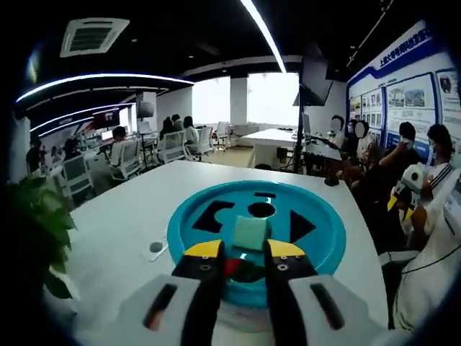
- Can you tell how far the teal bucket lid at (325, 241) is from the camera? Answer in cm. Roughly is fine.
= 12
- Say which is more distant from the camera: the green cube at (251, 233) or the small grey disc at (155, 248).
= small grey disc
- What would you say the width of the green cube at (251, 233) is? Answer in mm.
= 28
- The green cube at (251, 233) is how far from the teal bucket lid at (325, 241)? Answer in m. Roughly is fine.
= 0.08
